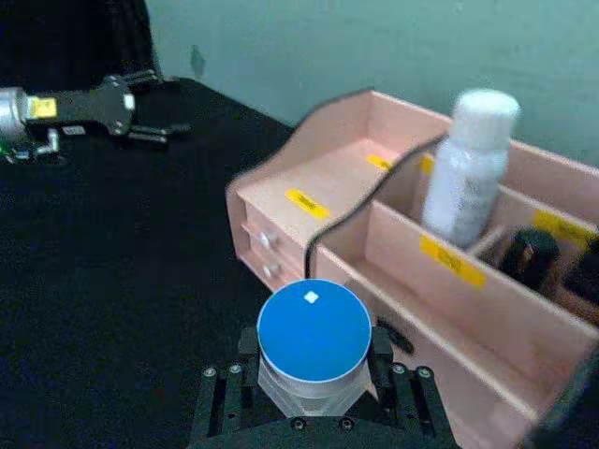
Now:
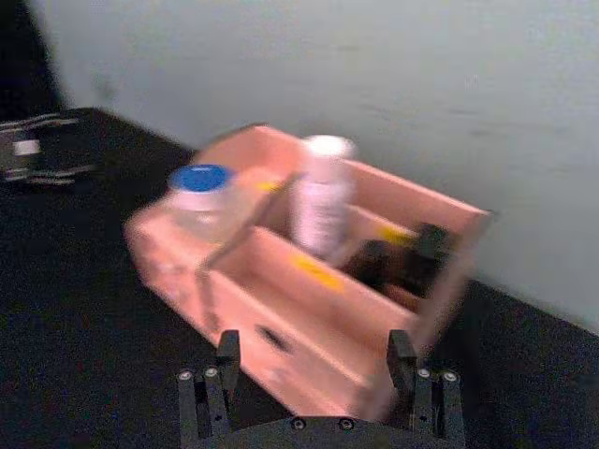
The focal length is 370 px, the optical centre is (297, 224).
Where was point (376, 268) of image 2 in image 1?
[539, 267]
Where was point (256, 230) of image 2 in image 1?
[372, 206]
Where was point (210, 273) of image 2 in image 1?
[317, 250]
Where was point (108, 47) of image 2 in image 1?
[207, 10]
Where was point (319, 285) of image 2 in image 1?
[452, 279]
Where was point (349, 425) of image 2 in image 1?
on the gripper
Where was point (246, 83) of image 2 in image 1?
[356, 45]
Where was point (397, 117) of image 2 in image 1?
[554, 82]
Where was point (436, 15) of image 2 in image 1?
out of view
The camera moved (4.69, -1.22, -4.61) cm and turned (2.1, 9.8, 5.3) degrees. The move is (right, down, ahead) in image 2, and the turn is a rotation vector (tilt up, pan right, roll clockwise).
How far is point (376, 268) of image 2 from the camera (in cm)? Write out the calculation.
Same point in image 1: (539, 267)
Lens distortion: small
Without the rotation = (539, 267) rotated by (-2.1, -9.8, -5.3) degrees = (461, 258)
Shift in x = 461 - 376 = 85 px
Pixels from centre = 461 - 297 = 164 px
Depth = (focal length * move right - pixels from centre * move ahead) / shift = (370 * 4.69 - 164 * (-4.61)) / 85 = (1735.3 - (-756.04)) / 85 = 2491.34 / 85 = 29.3 cm
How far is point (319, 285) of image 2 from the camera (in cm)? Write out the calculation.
Same point in image 1: (452, 279)
Lens distortion: small
Without the rotation = (452, 279) rotated by (-2.1, -9.8, -5.3) degrees = (387, 279)
Shift in x = 387 - 319 = 68 px
Pixels from centre = 387 - 297 = 90 px
Depth = (focal length * move right - pixels from centre * move ahead) / shift = (370 * 4.69 - 90 * (-4.61)) / 68 = (1735.3 - (-414.9)) / 68 = 2150.2 / 68 = 31.6 cm
